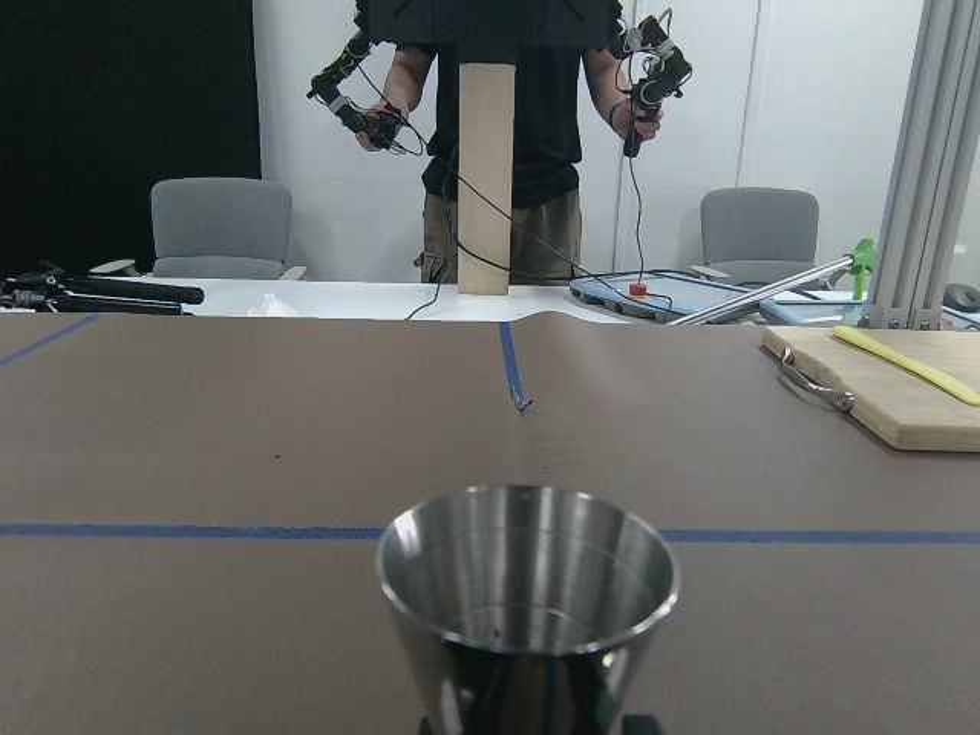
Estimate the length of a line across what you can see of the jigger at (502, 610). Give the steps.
Physical size ~ 4.2 cm
Edges: (392, 610), (669, 610)
Apparent size = 669 - 392 = 277 px
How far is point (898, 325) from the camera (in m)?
0.695
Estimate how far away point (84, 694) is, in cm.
23.8
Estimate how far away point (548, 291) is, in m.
1.360
